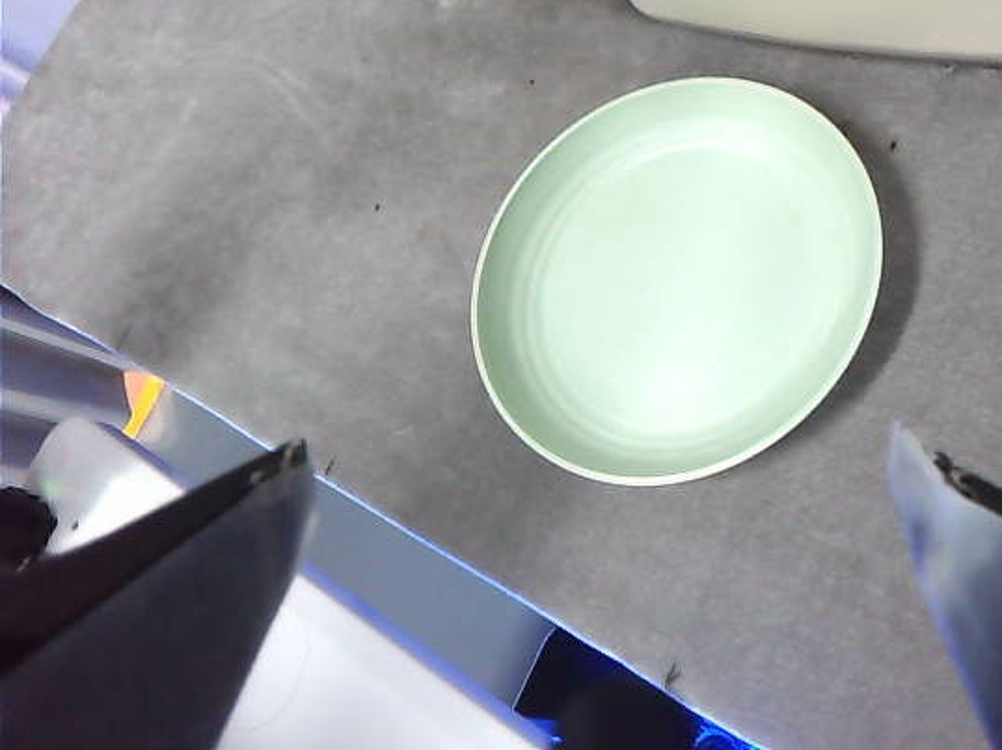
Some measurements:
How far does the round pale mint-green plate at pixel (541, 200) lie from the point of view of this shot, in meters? 0.428 meters
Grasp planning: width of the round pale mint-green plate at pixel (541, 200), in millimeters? 195 millimeters
